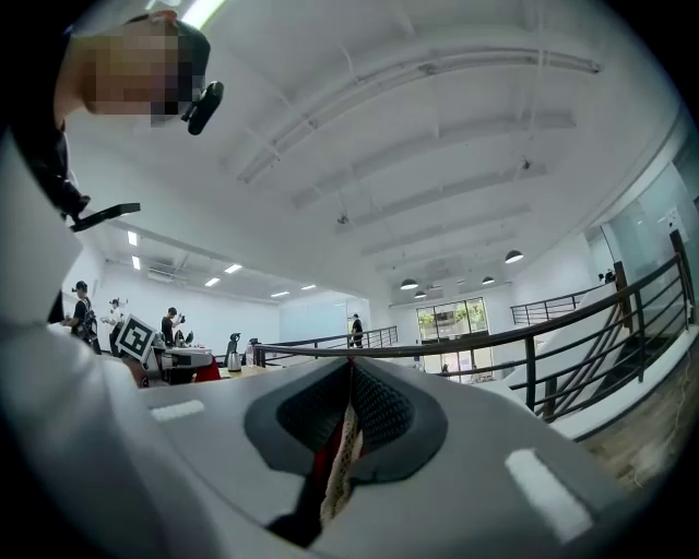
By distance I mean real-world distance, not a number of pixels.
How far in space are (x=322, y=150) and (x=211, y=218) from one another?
182.7 centimetres

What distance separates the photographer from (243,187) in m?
2.148

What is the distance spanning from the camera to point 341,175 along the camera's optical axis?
8.442 ft

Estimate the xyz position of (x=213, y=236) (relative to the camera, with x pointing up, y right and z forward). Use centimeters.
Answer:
(53.3, -182.2, 176.0)

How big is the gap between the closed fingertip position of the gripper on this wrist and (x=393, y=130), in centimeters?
275.3

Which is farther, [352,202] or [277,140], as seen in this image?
[352,202]

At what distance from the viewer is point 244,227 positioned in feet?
7.180

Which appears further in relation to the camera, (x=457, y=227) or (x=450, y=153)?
(x=457, y=227)

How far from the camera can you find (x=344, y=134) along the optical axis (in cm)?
184.7

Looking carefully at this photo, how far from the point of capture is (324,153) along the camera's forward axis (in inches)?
83.06

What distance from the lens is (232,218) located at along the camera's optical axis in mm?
2009

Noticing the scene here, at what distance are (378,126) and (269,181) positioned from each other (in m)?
1.940

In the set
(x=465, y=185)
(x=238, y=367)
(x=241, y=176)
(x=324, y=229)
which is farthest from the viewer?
(x=324, y=229)

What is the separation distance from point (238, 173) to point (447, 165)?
3471 mm

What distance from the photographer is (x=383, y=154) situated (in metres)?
2.214

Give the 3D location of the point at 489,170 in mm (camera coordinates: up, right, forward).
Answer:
(2141, 2772, 2398)

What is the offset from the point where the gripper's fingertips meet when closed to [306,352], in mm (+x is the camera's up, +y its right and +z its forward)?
(-765, -492, 1559)

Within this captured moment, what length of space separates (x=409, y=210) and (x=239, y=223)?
10.792 feet

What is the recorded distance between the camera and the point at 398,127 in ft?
5.762

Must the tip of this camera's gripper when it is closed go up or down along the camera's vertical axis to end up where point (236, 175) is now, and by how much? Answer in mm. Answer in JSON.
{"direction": "up", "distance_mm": 1576}

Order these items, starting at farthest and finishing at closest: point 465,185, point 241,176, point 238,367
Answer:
point 465,185 → point 241,176 → point 238,367

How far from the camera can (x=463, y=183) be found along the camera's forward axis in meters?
2.826

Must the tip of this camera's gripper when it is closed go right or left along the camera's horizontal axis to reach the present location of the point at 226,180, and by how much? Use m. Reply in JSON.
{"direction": "left", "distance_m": 1.855}

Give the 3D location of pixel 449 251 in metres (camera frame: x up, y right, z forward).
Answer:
(0.891, 3.425, 5.300)

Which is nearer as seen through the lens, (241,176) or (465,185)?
(241,176)

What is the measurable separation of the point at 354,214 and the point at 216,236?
281.3cm

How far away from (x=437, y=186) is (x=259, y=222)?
136.96 inches
